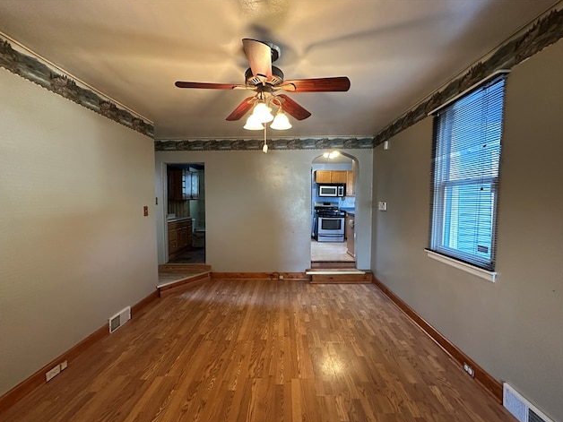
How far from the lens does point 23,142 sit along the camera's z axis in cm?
166

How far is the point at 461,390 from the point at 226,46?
9.67ft

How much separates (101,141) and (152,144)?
96 cm

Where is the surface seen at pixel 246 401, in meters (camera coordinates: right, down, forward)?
(-0.23, 1.29, 1.62)

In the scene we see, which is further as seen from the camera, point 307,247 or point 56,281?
point 307,247

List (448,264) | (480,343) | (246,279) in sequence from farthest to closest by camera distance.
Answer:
(246,279) → (448,264) → (480,343)

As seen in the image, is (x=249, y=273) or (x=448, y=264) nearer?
(x=448, y=264)

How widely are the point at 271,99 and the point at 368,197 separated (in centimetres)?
276

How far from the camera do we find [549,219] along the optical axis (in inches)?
53.5

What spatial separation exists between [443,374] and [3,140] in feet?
11.6

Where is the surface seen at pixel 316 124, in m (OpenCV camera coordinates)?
(0.49, -1.24, 3.42)

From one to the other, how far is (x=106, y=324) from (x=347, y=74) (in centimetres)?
331

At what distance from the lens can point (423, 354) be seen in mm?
2152

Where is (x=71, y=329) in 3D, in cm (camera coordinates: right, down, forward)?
(-180, 101, 204)

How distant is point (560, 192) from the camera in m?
1.30

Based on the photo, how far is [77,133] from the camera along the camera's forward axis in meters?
2.12

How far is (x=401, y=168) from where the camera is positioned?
311 centimetres

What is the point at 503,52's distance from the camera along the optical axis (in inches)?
64.1

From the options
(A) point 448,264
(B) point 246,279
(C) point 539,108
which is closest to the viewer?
(C) point 539,108

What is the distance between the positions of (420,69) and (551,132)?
40.6 inches

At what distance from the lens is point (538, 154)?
1417mm

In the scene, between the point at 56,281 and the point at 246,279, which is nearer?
the point at 56,281

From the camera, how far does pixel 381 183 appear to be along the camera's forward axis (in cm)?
375
